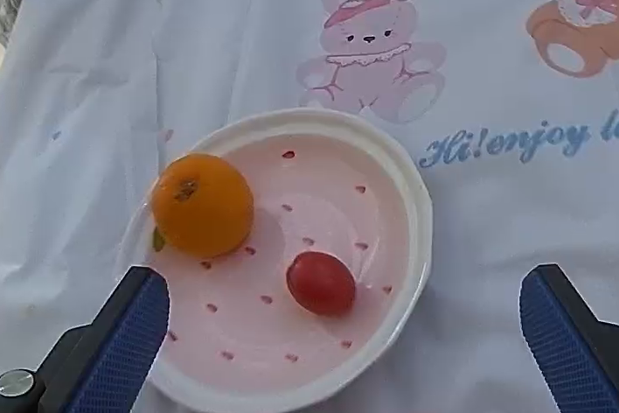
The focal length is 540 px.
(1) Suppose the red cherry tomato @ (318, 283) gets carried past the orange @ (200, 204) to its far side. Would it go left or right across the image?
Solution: left
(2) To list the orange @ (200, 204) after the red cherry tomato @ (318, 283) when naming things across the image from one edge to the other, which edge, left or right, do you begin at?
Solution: right
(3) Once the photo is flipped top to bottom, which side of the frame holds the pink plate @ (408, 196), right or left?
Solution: right
